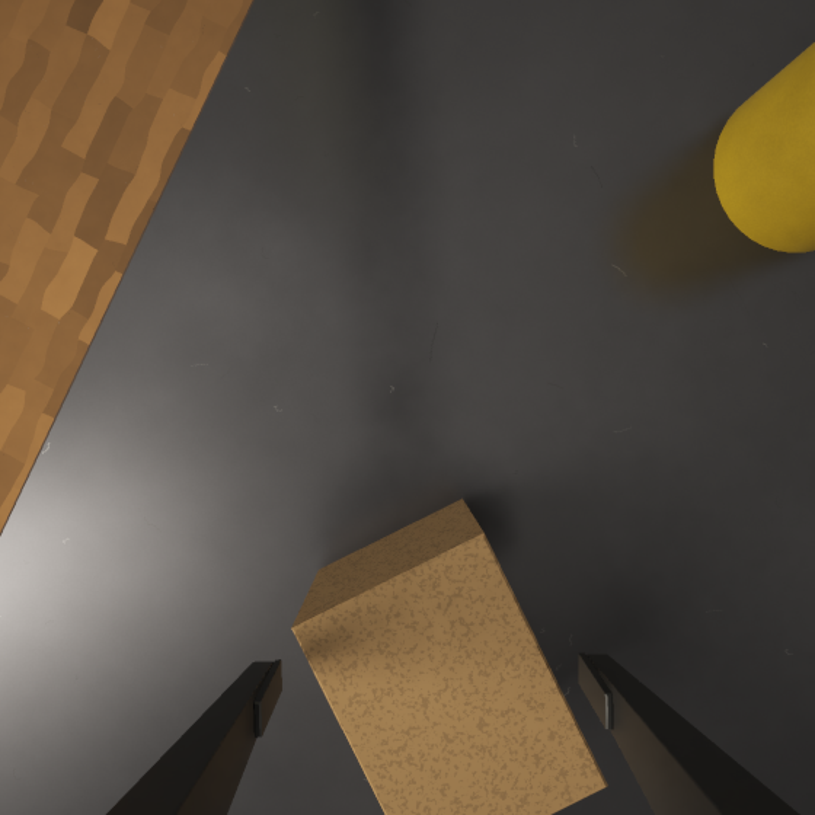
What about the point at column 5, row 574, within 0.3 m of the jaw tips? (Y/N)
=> Y.
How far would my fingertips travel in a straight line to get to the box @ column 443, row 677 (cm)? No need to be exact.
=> The box @ column 443, row 677 is 1 cm away.
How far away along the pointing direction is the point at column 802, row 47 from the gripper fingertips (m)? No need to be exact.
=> 0.06 m.
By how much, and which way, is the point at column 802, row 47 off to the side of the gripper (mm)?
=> It comes to 151 mm right.
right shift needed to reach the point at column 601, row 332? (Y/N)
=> Y.
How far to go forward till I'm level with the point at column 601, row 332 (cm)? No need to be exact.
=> Around 6 cm to go.
